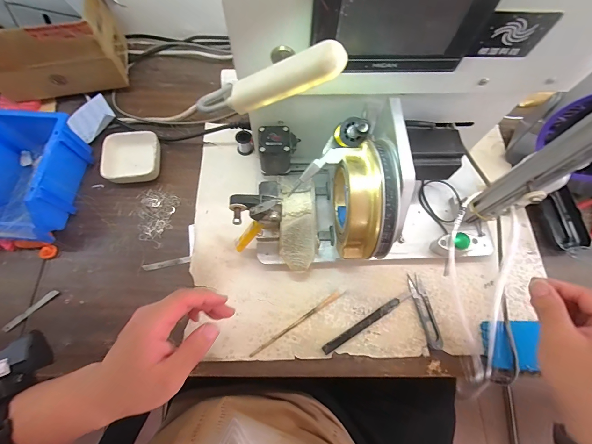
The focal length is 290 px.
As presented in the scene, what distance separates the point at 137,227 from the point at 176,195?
0.076m

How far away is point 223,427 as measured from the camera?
34.7cm

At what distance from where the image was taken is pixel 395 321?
41.1 centimetres

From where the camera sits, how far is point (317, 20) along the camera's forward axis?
8.75 inches

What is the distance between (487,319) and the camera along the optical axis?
0.410m

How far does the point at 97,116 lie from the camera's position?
1.761ft

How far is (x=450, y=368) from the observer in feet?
1.293

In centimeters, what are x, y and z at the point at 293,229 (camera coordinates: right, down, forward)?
(-0.4, 1.2, 43.3)

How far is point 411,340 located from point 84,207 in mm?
535

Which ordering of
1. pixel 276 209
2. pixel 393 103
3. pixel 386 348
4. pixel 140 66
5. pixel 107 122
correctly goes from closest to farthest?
1. pixel 393 103
2. pixel 276 209
3. pixel 386 348
4. pixel 107 122
5. pixel 140 66

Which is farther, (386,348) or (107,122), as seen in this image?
(107,122)

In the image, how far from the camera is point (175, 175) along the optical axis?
49.4cm

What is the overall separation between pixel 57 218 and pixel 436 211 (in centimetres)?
57.6

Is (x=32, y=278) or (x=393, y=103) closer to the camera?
(x=393, y=103)

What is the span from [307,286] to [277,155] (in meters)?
0.190

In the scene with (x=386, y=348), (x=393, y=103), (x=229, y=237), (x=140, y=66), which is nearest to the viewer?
(x=393, y=103)

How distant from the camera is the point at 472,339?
1.332 ft

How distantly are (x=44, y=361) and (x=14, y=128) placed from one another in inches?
14.57

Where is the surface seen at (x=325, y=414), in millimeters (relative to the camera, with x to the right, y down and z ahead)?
(43, 286, 431)

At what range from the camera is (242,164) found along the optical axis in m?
0.499

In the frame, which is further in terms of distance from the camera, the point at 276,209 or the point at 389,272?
the point at 389,272

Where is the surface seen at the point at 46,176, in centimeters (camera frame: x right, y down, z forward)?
(-35.2, -6.4, 40.9)

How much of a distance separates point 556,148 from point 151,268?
0.514 m
